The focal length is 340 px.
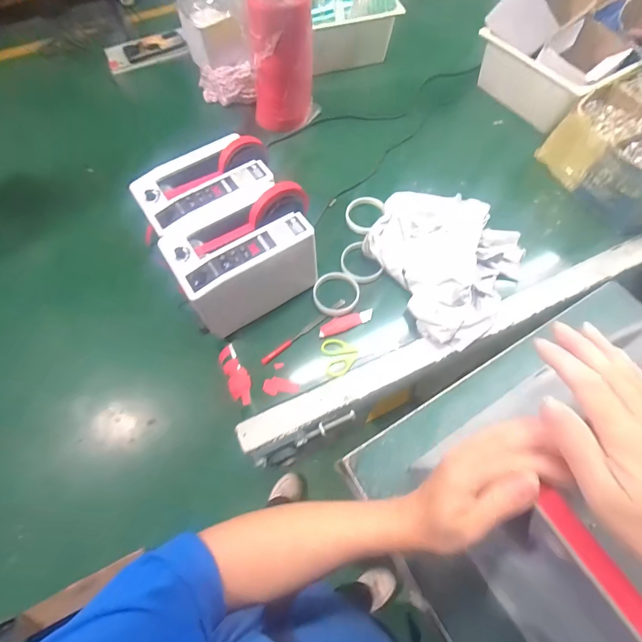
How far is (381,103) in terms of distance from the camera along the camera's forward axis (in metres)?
0.847

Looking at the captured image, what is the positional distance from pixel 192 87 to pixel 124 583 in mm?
1213

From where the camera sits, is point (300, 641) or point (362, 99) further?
point (362, 99)

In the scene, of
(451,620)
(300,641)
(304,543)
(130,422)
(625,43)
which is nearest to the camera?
(304,543)

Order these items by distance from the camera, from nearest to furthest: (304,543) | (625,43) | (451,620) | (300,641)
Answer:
(304,543) → (300,641) → (451,620) → (625,43)

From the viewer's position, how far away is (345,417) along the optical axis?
1.801 feet

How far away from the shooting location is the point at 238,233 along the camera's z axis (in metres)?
0.538

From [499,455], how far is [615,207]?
0.686 m

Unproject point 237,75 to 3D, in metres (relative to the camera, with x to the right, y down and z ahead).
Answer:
(-0.198, -0.583, 0.801)

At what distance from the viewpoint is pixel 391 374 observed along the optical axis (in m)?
0.559

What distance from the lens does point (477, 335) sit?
56.5cm

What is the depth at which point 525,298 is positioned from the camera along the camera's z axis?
593 millimetres

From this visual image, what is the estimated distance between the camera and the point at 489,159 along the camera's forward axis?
0.747 m

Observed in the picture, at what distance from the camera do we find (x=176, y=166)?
58.4 centimetres

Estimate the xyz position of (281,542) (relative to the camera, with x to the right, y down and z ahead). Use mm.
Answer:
(-33, 184, 282)

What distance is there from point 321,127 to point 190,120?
52.9cm

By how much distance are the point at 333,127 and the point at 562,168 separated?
1.650ft

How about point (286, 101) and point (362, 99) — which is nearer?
point (286, 101)

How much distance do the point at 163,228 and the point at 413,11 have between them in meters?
0.813

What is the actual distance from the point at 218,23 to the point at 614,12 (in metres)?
0.873

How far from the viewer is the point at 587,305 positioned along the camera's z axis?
2.033ft

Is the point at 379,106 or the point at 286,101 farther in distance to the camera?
the point at 379,106

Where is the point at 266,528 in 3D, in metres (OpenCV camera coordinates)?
(-0.047, 0.178, 0.289)
